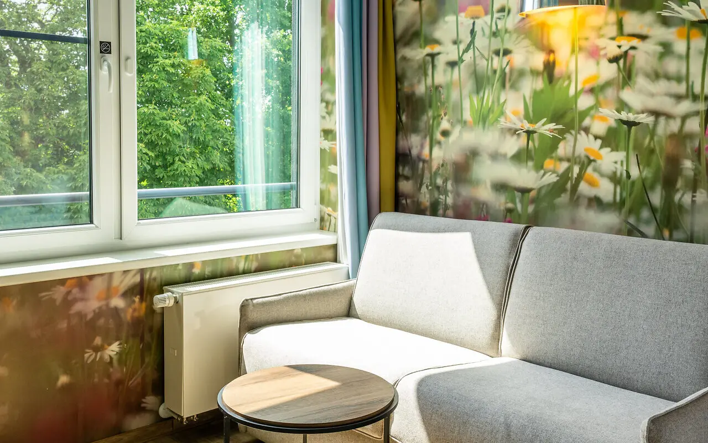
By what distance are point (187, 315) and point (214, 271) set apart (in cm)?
33

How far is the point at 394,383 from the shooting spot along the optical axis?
6.58 feet

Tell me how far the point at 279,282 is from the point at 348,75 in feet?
3.41

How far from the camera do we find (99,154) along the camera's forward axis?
255 cm

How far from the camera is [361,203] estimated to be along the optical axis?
3.10m

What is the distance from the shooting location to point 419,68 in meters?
3.08

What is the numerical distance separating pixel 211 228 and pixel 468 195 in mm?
1215

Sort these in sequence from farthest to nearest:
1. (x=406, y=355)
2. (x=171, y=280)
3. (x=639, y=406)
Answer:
1. (x=171, y=280)
2. (x=406, y=355)
3. (x=639, y=406)

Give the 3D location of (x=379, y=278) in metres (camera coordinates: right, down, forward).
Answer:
(0.11, 0.25, 2.75)

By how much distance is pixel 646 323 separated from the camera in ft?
6.39

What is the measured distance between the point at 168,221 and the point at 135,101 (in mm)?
538

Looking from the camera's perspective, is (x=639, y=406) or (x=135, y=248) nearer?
(x=639, y=406)

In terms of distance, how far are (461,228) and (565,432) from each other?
43.5 inches

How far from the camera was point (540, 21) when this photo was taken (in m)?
2.61

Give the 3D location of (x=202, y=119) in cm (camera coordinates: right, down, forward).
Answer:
(-70, -47, 291)

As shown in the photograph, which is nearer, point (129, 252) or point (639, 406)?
point (639, 406)

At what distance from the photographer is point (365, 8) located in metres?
3.08

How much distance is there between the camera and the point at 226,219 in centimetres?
302

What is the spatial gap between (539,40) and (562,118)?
13.8 inches

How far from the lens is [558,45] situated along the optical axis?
101 inches

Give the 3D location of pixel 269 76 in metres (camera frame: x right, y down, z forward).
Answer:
(-0.43, -0.74, 3.18)

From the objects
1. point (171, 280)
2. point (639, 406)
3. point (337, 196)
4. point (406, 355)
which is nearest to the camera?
point (639, 406)

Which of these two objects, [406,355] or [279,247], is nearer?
[406,355]
